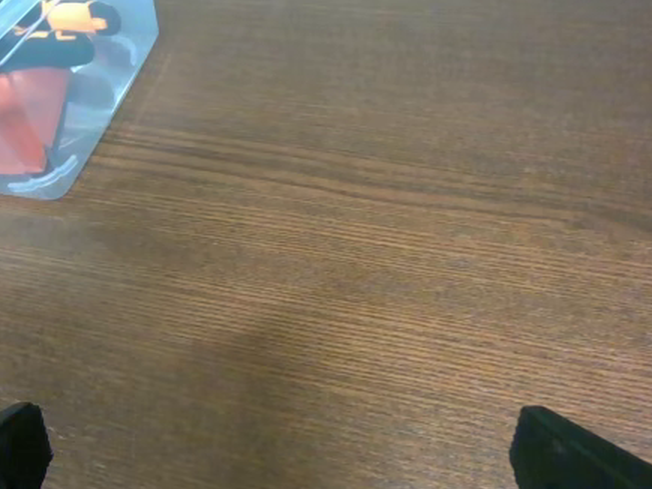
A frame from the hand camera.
**Kindly provide the distance between the point at (197, 186) and the point at (645, 182). Measure in inches.**
9.3

**Quick one: depth of the point at (273, 474) in inches?**
7.1

**Is the point at (261, 210) further back in the scene than the point at (607, 17)? Write 1 for yes and 0 for no.**
0

**Estimate the distance from the camera to the point at (197, 186). Measure in inches.**
10.2

**By what amount is the point at (299, 11) deeper than the point at (152, 302) in inches?**
5.6

**Work out how far the point at (645, 182) is from the camera's viewpoint. Measure in inches.**
10.7

